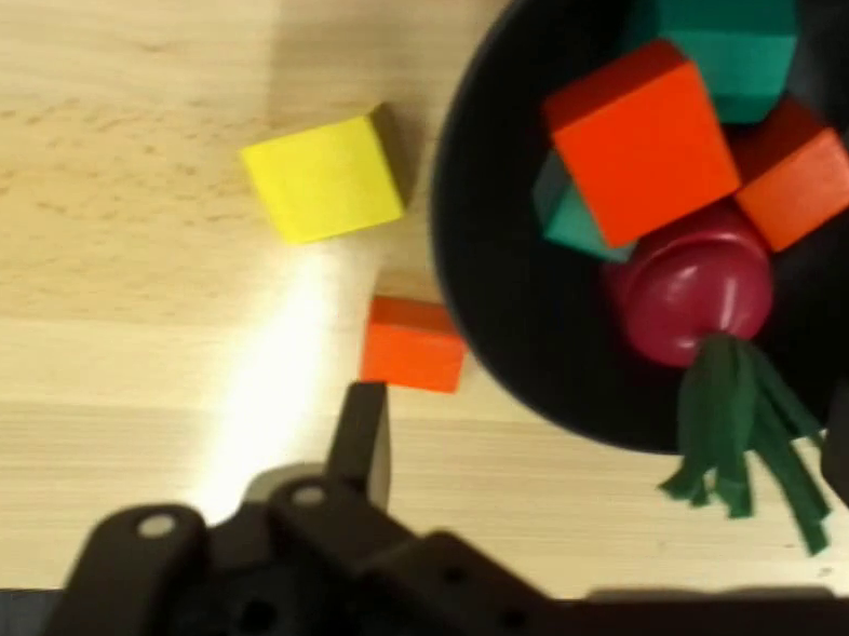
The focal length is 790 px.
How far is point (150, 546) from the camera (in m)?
0.099
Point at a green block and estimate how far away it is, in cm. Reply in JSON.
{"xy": [561, 208], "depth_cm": 23.3}
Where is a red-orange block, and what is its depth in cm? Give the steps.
Position in the image: (629, 117)
Endpoints: (605, 66), (680, 216)
Span in pixels = sqrt((680 - 605)^2 + (216 - 66)^2) = 168 px
Physical span: about 4.3 cm
Distance from the camera = focal length * physical span / span in pixels = 790 * 4.3 / 168 = 20.2 cm
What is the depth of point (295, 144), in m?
0.226
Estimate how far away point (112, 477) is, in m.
0.351
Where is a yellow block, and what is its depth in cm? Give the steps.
Position in the image: (321, 168)
Endpoints: (262, 200), (388, 163)
Span in pixels = sqrt((388 - 262)^2 + (200 - 163)^2) = 131 px
Physical span: about 3.9 cm
Distance from the camera = focal length * physical span / span in pixels = 790 * 3.9 / 131 = 23.5 cm
